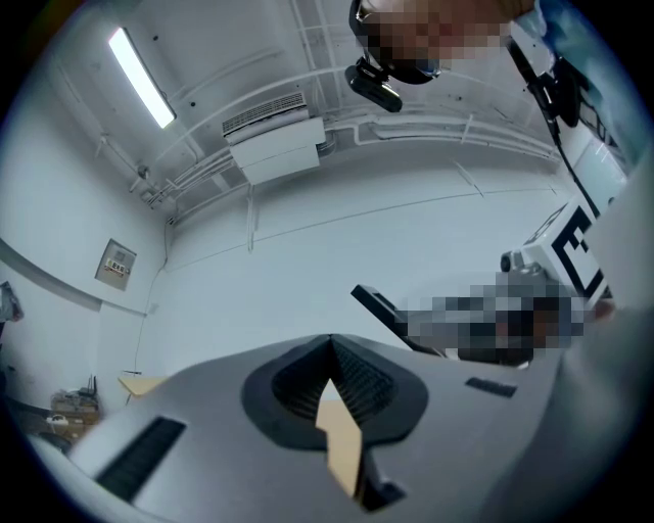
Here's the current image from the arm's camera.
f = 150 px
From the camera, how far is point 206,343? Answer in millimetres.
1060 millimetres
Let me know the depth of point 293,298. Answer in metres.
1.130 metres
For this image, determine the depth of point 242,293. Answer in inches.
48.1 inches
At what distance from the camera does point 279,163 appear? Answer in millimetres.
1473 millimetres
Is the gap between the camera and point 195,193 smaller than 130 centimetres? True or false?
false
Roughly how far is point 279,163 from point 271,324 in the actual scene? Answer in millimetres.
1587 millimetres
